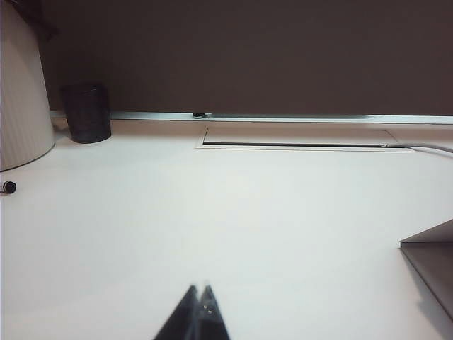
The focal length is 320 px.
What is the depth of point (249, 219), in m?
0.392
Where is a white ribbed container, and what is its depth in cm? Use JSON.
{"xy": [21, 91], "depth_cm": 48.4}
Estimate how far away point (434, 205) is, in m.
0.419
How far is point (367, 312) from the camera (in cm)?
27.4
